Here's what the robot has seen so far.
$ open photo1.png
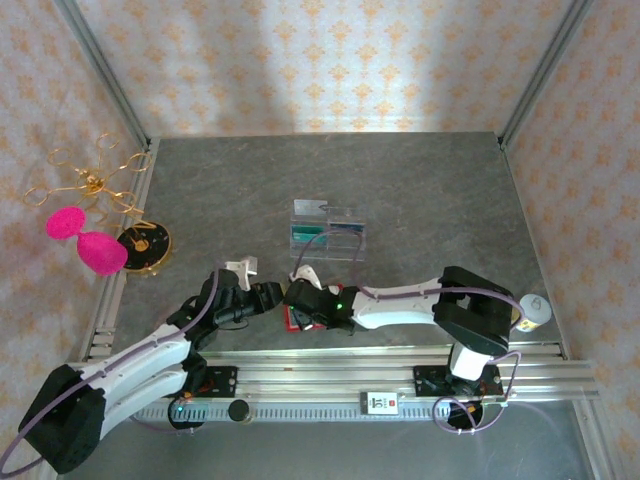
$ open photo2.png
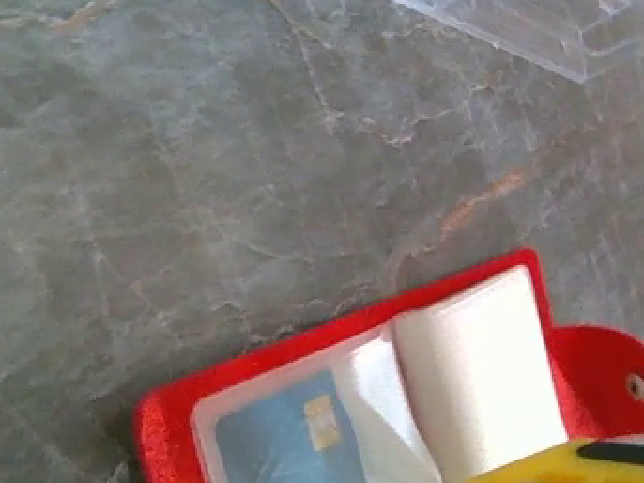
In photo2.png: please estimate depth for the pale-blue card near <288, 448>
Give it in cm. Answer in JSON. {"value_cm": 15.9}
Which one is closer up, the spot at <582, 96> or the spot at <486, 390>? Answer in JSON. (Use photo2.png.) {"value": "spot at <486, 390>"}
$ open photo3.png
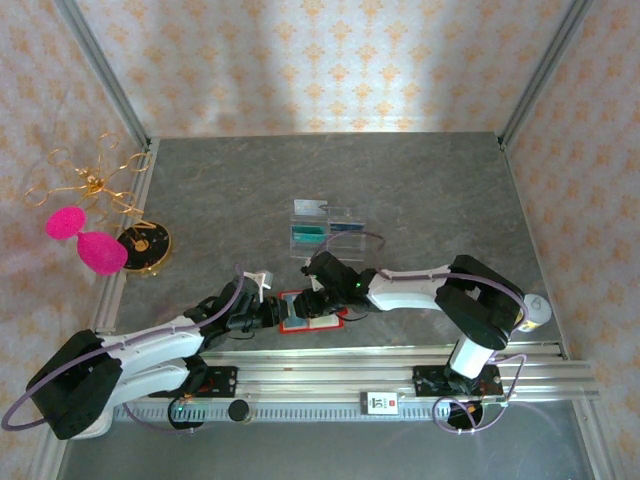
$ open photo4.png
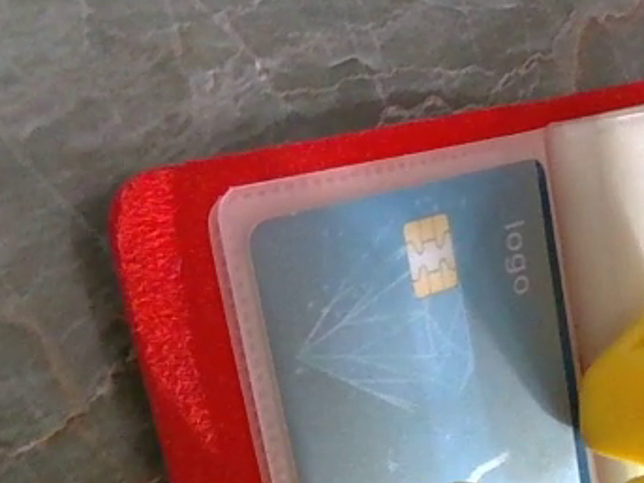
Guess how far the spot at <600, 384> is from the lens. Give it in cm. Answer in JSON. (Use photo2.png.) {"value_cm": 24.7}
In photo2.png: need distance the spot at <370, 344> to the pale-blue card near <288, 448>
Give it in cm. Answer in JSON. {"value_cm": 3.6}
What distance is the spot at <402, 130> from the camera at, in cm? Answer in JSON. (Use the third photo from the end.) {"value_cm": 21.2}
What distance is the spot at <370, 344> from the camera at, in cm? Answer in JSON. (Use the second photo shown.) {"value_cm": 18.2}
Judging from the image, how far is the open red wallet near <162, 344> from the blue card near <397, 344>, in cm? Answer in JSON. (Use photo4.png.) {"value_cm": 3.3}
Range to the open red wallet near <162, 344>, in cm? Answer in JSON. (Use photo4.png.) {"value_cm": 8.6}
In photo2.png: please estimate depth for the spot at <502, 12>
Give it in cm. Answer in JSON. {"value_cm": 25.2}
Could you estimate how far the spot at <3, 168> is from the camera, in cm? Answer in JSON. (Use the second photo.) {"value_cm": 13.5}
